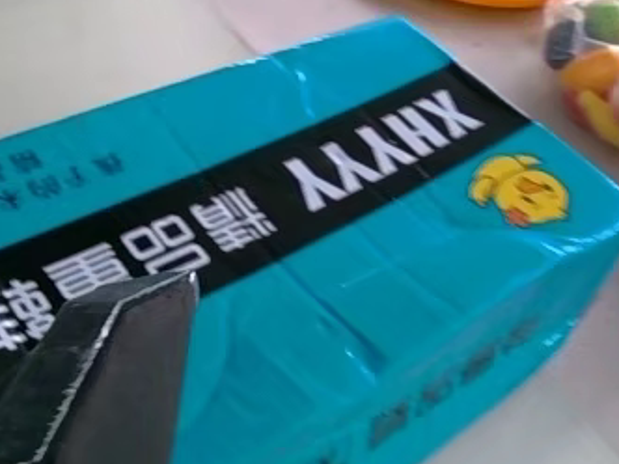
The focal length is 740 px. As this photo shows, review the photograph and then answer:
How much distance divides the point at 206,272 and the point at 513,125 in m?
0.128

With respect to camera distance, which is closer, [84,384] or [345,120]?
[84,384]

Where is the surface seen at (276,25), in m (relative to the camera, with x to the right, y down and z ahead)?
(-0.019, -0.124, 0.451)

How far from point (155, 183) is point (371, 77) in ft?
0.310

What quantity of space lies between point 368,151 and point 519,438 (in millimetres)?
124

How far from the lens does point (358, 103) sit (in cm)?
26.0

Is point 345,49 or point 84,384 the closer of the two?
point 84,384

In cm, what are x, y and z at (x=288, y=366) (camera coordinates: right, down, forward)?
(-0.5, 3.4, 18.4)

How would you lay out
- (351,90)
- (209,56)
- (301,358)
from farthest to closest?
(209,56)
(351,90)
(301,358)

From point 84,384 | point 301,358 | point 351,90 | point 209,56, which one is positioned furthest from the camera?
point 209,56

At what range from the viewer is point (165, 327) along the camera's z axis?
0.088 meters

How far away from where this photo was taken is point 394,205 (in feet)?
0.746

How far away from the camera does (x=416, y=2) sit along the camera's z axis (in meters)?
0.496

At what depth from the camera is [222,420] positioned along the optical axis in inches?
6.79

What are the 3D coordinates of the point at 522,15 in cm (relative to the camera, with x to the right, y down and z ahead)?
(14.7, -14.9, 50.3)

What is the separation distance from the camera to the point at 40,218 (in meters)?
0.208

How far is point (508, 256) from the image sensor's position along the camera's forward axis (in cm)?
21.8

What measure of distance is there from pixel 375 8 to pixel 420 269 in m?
0.312

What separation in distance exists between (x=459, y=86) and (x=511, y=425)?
13.1 centimetres

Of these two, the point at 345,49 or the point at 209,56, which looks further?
the point at 209,56

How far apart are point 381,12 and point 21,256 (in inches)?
13.33

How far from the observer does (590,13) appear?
16.16 inches

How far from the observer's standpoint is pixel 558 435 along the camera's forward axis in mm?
272
